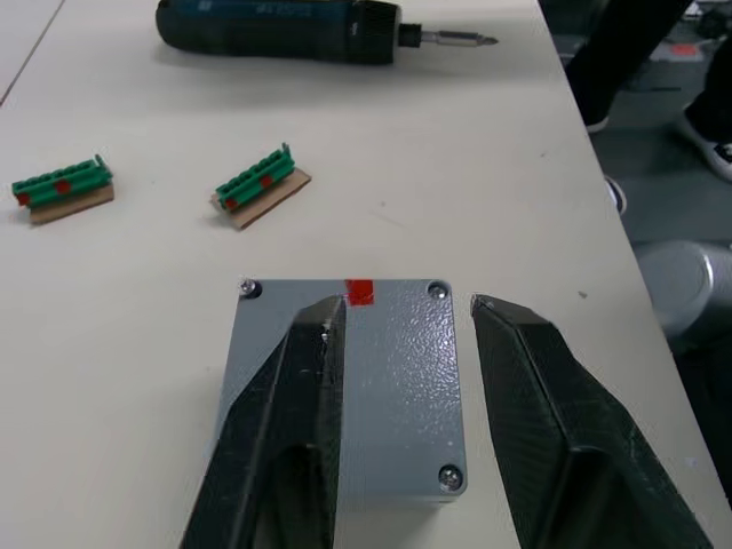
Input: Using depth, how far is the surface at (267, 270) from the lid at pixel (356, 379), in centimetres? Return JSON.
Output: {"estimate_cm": 10.0}
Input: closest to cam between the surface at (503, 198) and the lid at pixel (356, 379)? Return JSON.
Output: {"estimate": "lid at pixel (356, 379)"}
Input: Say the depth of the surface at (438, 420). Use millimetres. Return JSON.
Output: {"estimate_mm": 127}
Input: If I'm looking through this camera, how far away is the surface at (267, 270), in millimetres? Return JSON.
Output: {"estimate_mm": 216}
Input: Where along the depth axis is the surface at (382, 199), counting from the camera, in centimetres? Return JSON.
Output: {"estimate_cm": 23.8}
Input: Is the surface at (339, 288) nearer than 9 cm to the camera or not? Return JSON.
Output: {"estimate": false}
